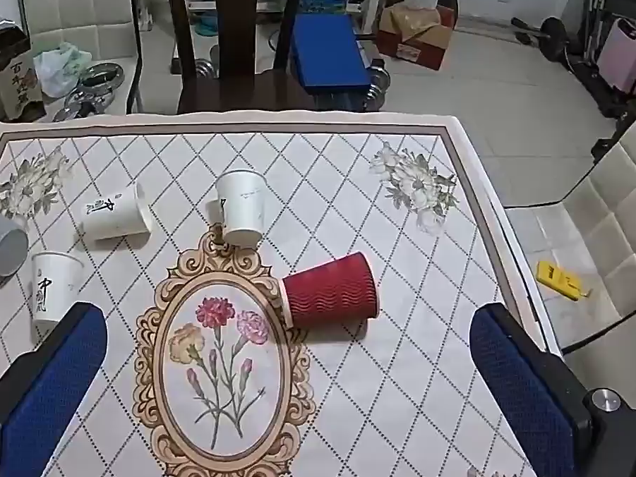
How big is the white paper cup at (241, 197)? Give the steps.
Physical size ≈ 10.4 cm
Edge pixels: (241, 170), (241, 246)
Apparent size = 246 - 170 = 76 px
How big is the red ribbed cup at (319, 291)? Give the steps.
Physical size ≈ 10.7 cm
Edge pixels: (284, 296), (375, 284)
Apparent size = √((375 - 284)² + (296 - 284)²) = 92 px
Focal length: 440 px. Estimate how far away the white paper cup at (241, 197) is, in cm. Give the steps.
Depth = focal length × physical size / apparent size = 440 × 10.4 / 76 = 60.2 cm
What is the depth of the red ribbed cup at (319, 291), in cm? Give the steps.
Depth = focal length × physical size / apparent size = 440 × 10.7 / 92 = 51.2 cm
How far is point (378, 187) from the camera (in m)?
0.700
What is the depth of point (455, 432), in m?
0.450
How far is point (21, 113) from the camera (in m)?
1.103
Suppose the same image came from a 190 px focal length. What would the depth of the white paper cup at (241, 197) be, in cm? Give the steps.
Depth = focal length × physical size / apparent size = 190 × 10.4 / 76 = 26.0 cm
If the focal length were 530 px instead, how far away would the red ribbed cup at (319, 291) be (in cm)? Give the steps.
Depth = focal length × physical size / apparent size = 530 × 10.7 / 92 = 61.6 cm
